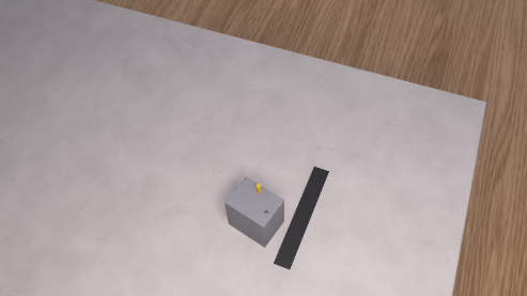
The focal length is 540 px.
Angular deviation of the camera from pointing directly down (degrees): 32
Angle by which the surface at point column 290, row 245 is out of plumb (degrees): 90
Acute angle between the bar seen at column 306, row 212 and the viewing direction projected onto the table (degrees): 25
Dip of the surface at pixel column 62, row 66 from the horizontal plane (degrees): 0
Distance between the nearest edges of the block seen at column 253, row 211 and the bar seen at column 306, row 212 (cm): 1.0
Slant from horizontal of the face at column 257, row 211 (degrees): 0
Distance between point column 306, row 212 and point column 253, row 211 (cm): 11.2
